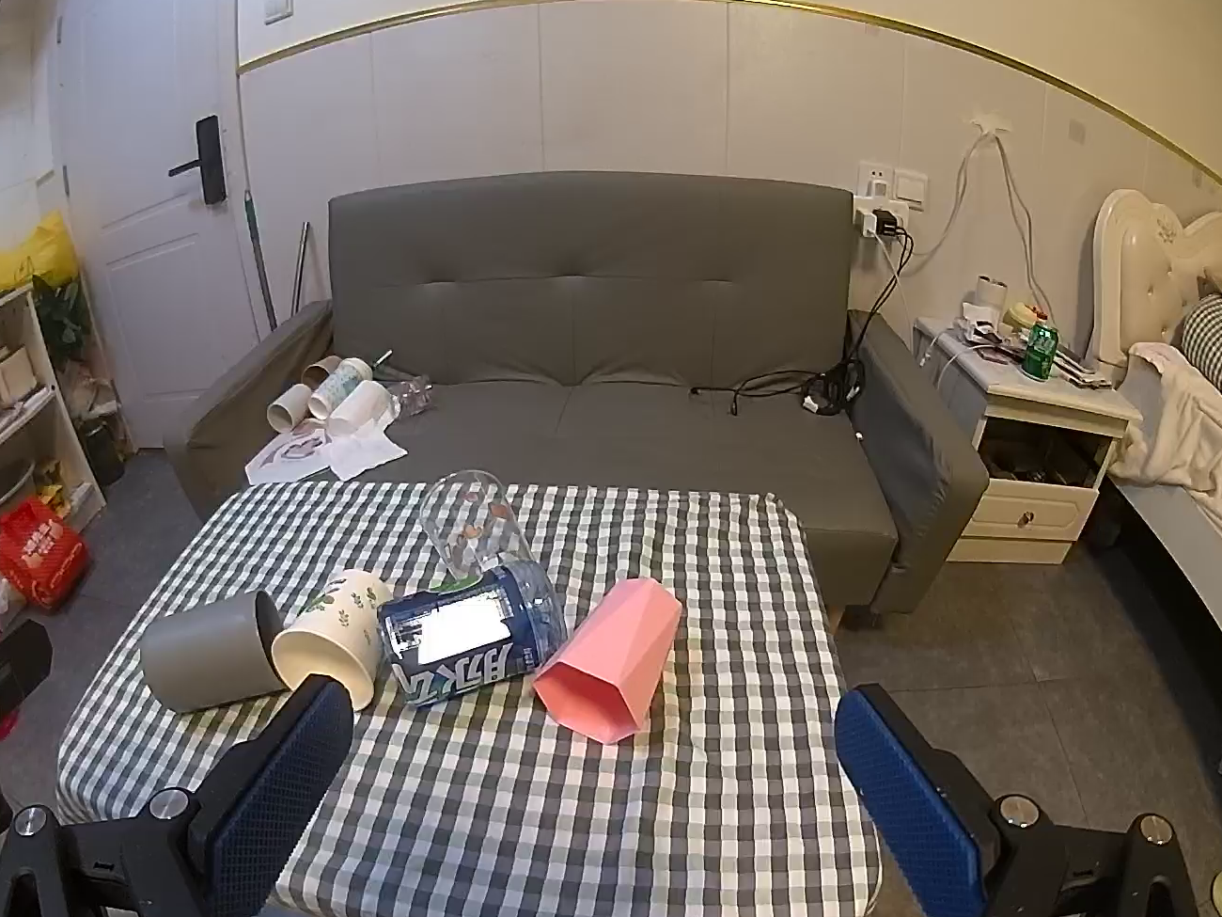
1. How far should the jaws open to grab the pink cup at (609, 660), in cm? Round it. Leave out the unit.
6
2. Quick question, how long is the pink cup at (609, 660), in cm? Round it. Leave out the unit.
11
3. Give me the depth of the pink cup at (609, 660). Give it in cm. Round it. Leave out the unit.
31
